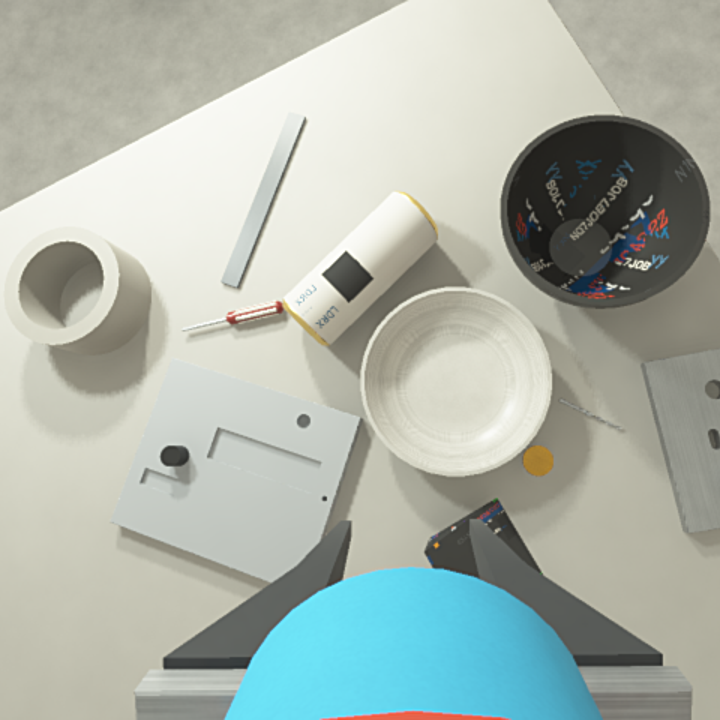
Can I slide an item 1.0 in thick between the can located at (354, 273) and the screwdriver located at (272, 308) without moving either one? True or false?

false

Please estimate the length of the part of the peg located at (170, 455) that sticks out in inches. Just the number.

0.6

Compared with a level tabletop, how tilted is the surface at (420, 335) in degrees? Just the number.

30

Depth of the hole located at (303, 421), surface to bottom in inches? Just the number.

0.3

